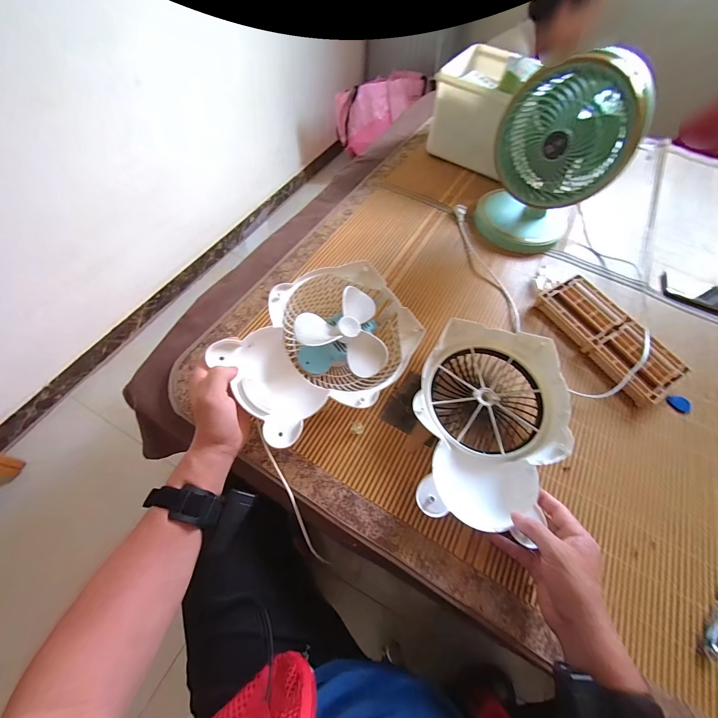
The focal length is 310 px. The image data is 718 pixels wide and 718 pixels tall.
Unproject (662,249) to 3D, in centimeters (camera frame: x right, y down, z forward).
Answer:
(83.8, -30.3, 84.4)

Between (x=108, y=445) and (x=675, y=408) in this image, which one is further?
(x=108, y=445)

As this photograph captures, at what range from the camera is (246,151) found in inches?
48.16

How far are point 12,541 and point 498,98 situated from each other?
1.938 meters

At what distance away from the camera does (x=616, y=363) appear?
0.548m

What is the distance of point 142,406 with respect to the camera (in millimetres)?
524

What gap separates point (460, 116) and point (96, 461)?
164.6 cm

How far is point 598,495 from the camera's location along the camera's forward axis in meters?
0.471

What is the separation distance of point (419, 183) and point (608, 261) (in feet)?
1.654

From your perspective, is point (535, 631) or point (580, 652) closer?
point (580, 652)

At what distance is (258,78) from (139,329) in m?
1.018

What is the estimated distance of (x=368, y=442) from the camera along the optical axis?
49.5cm

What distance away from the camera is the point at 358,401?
1.493 feet

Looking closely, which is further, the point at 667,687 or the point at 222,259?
the point at 222,259

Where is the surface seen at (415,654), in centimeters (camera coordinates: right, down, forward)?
(13.2, 68.7, 71.0)

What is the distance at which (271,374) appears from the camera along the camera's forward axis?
18.51 inches

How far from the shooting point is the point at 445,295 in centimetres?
65.4

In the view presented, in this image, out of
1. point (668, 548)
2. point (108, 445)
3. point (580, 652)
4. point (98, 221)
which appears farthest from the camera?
point (108, 445)

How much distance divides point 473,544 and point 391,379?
0.257m

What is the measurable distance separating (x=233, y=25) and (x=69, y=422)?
1.403m

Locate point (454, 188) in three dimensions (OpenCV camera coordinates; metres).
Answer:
(0.260, -0.464, 0.834)

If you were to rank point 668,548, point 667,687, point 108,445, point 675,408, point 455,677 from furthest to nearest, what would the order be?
point 108,445 → point 455,677 → point 675,408 → point 668,548 → point 667,687

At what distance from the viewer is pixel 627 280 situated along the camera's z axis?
0.653m
